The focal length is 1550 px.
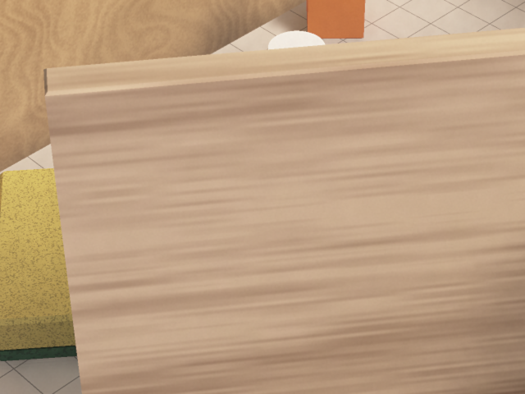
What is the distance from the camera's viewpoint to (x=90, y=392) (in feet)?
1.852

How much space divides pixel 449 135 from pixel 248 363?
119 millimetres

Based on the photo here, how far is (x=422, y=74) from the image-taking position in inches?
19.28

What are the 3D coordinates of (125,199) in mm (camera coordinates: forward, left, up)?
(507, 45, -1)

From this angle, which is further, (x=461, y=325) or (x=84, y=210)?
(x=461, y=325)

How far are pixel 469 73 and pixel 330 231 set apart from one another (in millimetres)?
76

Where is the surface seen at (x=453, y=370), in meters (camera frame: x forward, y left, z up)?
(0.583, -0.072, -0.065)

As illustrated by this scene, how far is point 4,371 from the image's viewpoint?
0.673 metres

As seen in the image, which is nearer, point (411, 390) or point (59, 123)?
point (59, 123)

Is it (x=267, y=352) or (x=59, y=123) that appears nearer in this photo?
(x=59, y=123)

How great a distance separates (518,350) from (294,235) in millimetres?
109

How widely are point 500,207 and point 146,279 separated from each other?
0.124 metres

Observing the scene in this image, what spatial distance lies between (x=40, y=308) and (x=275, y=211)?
0.602 feet

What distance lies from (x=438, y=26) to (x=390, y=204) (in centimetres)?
36.1

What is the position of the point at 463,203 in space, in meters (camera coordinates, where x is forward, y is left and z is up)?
(0.528, -0.068, -0.002)

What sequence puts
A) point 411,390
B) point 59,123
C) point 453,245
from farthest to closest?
point 411,390
point 453,245
point 59,123

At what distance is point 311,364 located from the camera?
570 millimetres

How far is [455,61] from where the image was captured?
488 mm

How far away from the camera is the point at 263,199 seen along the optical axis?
51.5 cm

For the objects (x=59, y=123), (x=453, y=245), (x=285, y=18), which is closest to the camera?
(x=59, y=123)

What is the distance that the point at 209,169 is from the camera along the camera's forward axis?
0.503 meters

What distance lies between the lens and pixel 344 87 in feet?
1.604

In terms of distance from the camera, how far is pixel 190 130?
492 mm
